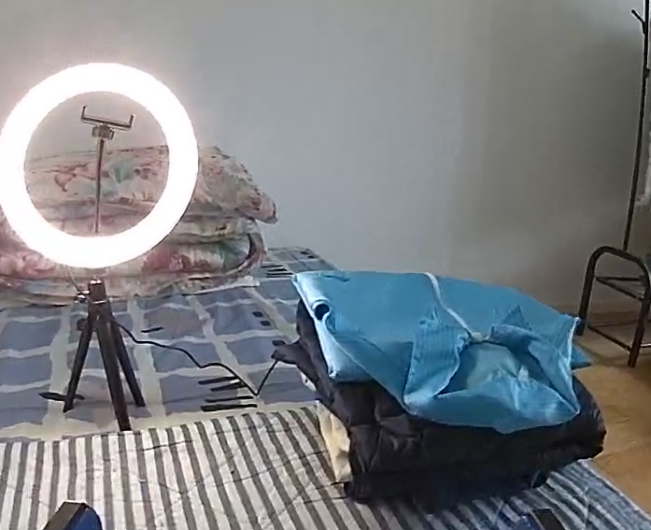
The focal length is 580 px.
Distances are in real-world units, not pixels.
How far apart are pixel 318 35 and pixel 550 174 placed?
110.4 centimetres

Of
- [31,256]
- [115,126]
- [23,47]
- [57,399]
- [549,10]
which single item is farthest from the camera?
[549,10]

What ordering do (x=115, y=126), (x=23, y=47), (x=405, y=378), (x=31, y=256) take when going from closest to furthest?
1. (x=405, y=378)
2. (x=115, y=126)
3. (x=31, y=256)
4. (x=23, y=47)

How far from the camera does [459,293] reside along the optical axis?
745mm

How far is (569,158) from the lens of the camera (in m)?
2.271

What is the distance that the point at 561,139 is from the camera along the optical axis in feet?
7.343

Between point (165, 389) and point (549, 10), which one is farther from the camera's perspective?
point (549, 10)

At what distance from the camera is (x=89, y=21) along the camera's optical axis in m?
1.573

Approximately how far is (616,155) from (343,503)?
2.329 m

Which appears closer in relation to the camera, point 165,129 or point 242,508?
point 242,508

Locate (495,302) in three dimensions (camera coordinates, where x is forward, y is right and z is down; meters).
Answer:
(0.724, 0.220, 0.044)

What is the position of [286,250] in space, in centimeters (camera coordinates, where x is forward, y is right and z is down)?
(185.5, -12.5, -4.9)

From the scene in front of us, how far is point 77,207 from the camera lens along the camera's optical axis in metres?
1.191

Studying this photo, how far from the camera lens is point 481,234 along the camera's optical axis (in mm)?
2206

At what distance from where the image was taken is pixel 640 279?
6.607 feet

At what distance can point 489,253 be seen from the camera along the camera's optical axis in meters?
2.244

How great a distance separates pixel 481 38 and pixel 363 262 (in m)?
0.976

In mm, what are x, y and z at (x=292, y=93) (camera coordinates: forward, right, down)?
(1848, -103, -569)

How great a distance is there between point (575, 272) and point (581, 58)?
3.115 feet

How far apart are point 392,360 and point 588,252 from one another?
2.170 meters

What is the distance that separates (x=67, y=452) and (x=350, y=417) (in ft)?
1.211

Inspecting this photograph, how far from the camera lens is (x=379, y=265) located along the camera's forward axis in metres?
2.091

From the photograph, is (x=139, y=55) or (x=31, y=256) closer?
(x=31, y=256)
